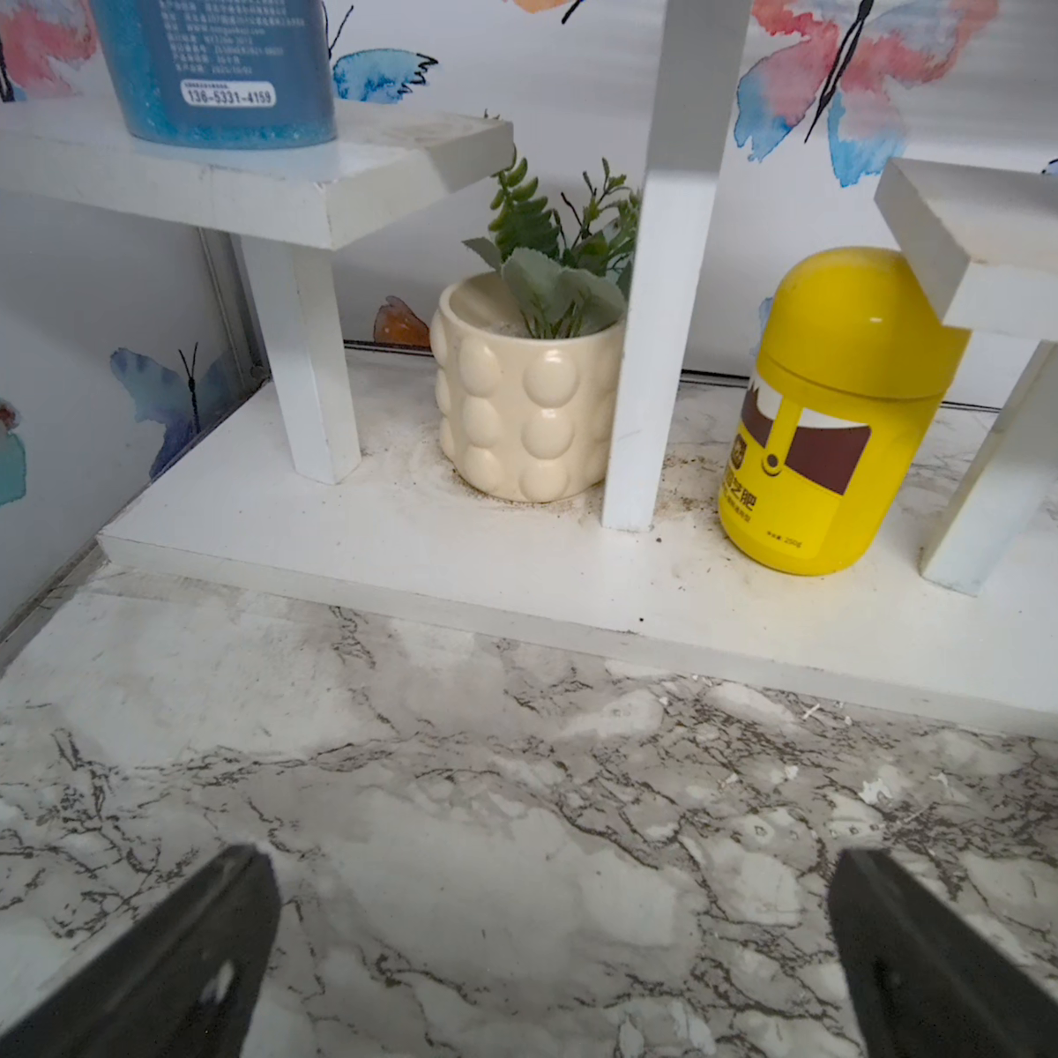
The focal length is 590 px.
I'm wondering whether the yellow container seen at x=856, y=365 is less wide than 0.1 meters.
yes
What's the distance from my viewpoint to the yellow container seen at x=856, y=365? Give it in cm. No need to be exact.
It's about 21 centimeters away.
